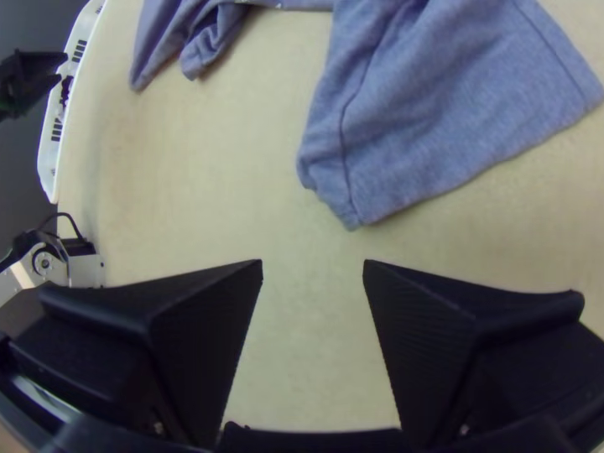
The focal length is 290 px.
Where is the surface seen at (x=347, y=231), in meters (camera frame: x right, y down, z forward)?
(0.030, 0.003, 0.186)

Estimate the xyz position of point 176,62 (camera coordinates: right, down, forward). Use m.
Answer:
(-0.140, -0.173, 0.255)

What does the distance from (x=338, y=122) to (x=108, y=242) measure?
0.361 meters

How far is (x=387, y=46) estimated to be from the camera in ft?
0.513

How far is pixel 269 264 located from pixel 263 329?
0.057 m

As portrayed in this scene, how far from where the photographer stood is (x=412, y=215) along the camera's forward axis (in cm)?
16.6

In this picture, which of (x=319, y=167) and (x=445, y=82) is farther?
(x=319, y=167)

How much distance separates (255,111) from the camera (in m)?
0.211

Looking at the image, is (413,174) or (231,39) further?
(231,39)

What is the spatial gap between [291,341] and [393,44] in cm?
22.7

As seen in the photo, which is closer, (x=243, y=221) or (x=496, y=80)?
(x=496, y=80)

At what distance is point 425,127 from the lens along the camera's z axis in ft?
0.511

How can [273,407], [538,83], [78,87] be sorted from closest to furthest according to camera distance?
[538,83] < [273,407] < [78,87]

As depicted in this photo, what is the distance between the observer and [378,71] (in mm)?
157

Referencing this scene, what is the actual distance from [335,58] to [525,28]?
0.140 meters

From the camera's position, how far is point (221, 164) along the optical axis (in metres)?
0.231

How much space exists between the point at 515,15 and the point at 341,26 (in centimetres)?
13.0

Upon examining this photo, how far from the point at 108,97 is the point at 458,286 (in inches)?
19.09

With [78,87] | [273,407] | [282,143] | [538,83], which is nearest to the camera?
[538,83]

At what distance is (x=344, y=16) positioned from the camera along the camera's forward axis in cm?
16.7

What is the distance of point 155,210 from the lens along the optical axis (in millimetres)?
281

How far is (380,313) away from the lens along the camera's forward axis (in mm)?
94

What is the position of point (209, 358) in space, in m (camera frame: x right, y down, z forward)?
(-0.025, 0.035, 0.068)
